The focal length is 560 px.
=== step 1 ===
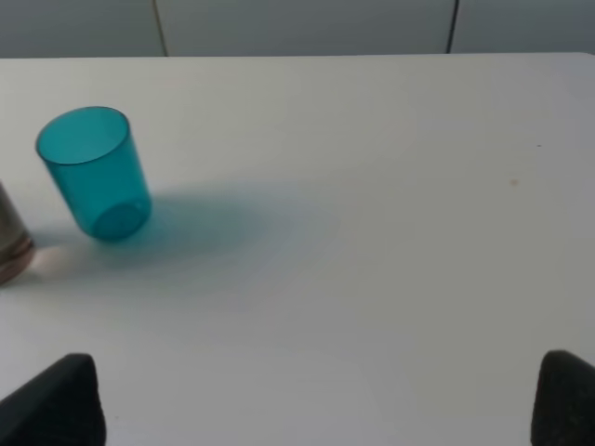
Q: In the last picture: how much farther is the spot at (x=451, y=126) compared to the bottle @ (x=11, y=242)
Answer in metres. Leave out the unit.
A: 0.122
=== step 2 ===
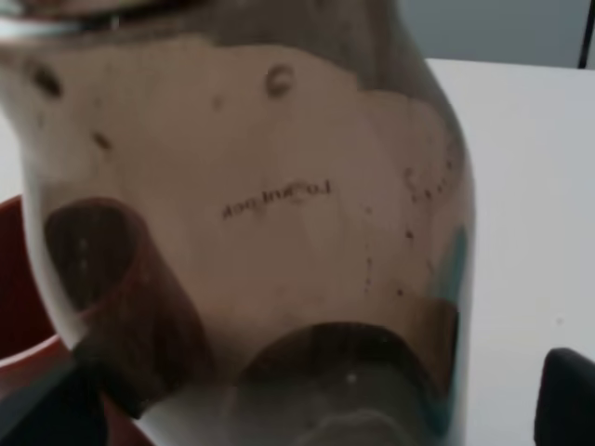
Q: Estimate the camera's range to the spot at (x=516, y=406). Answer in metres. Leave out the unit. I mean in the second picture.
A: 0.218
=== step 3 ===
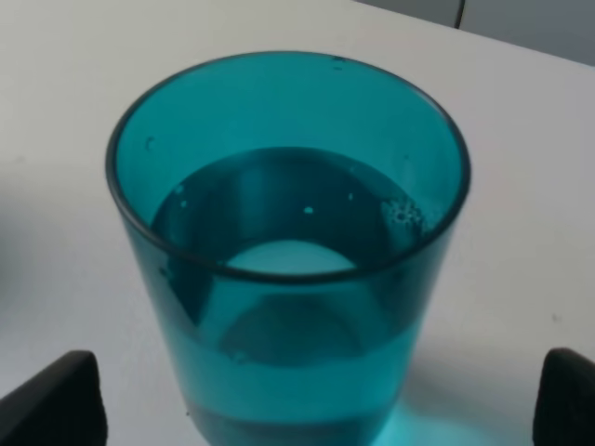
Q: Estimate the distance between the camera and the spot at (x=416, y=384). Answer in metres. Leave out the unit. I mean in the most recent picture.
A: 0.182
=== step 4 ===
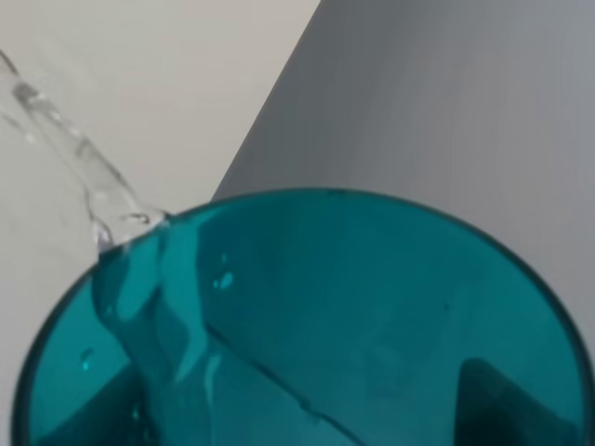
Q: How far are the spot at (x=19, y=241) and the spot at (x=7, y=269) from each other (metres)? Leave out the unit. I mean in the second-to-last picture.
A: 0.013
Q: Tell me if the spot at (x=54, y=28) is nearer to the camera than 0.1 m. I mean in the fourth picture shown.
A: No.
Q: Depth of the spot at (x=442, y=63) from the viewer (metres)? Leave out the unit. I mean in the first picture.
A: 0.613
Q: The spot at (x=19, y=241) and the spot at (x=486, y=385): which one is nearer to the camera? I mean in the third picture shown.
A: spot at (x=486, y=385)
